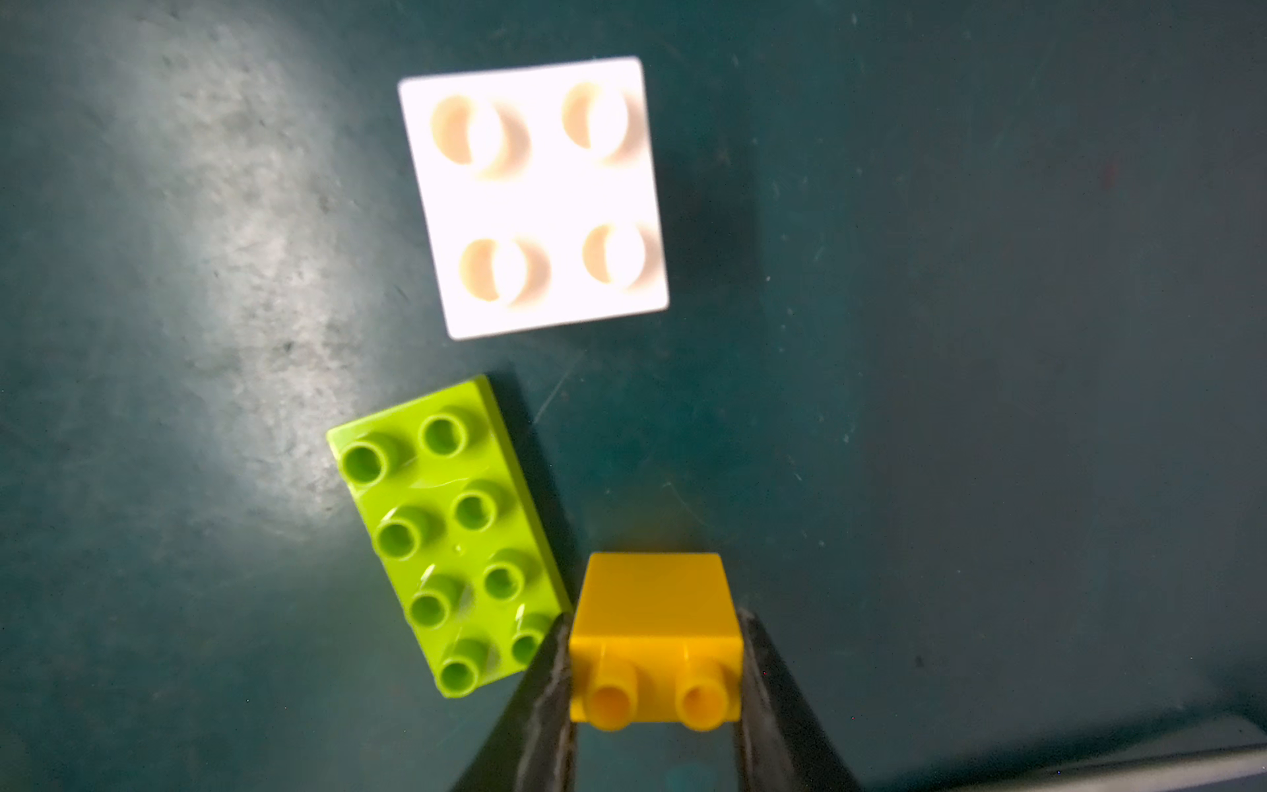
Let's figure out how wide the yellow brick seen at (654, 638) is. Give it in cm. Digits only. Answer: 3.1
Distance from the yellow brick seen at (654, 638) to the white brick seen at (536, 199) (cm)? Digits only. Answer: 7.1
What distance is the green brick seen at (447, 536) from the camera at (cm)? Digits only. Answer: 9.6
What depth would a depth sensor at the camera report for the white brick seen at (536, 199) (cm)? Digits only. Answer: 6.4
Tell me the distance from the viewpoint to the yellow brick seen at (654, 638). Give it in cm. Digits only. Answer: 7.9
